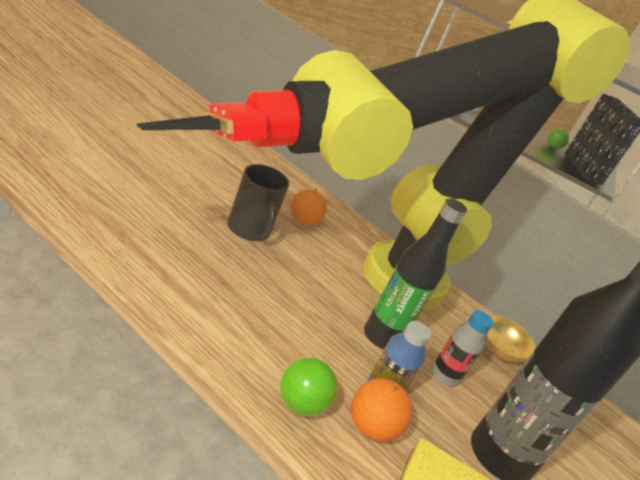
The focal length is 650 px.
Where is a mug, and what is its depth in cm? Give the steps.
Pixel: (257, 202)
Opposite edges: (245, 239), (269, 167)
Apparent size = √((269 - 245)² + (239 - 167)²) = 76 px
Real size ≈ 11.8 cm
Distance from the camera = focal length × real size / apparent size = 650 × 11.8 / 76 = 100.9 cm
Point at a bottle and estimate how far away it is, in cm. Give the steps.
Pixel: (462, 349)
Opposite edges: (440, 382), (486, 313)
Apparent size = √((486 - 440)² + (382 - 313)²) = 83 px
Real size ≈ 11.7 cm
Distance from the camera = focal length × real size / apparent size = 650 × 11.7 / 83 = 91.6 cm
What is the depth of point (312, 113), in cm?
70.3
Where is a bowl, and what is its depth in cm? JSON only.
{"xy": [509, 340], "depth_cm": 102.1}
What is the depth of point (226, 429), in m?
1.805
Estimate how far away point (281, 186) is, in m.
1.006
